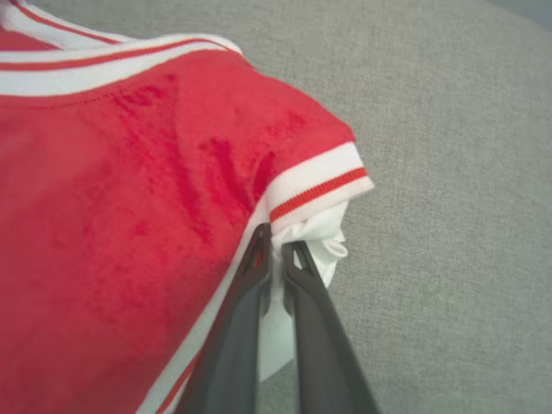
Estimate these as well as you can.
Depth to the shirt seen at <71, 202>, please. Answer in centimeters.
12.7 cm
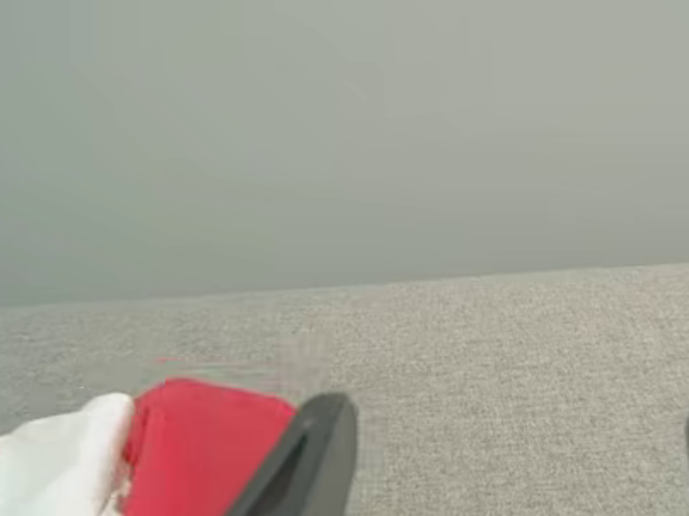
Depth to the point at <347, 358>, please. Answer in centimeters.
32.9 cm
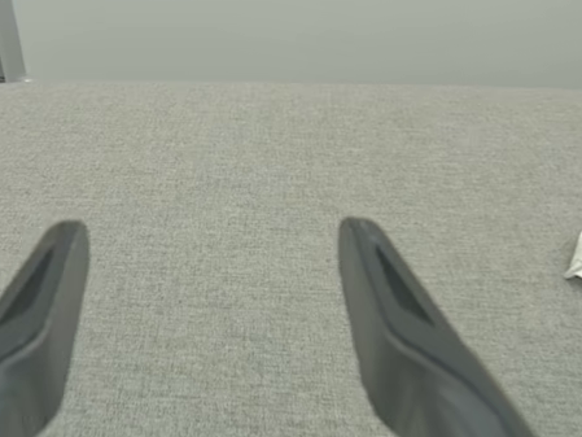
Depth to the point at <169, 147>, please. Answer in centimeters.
36.5 cm
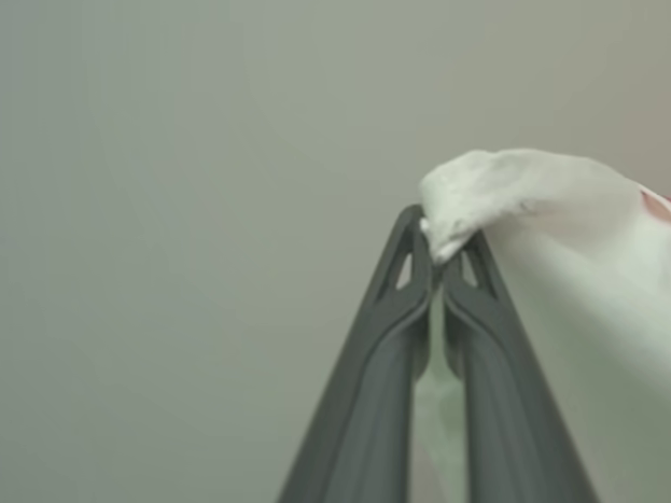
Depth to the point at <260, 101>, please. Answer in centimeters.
34.4 cm
